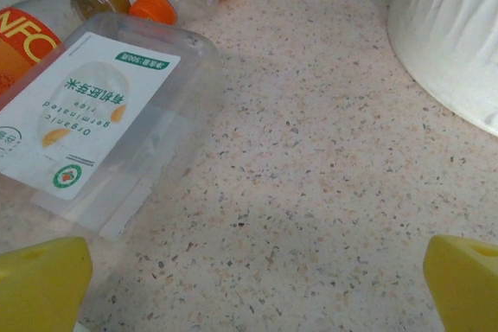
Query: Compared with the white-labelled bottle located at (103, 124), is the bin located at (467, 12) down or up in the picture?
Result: up
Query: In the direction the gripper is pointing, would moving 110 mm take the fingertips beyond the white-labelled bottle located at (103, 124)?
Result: yes
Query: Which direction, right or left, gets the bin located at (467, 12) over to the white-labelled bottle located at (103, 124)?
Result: left
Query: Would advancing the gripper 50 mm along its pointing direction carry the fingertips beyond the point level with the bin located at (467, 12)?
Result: no
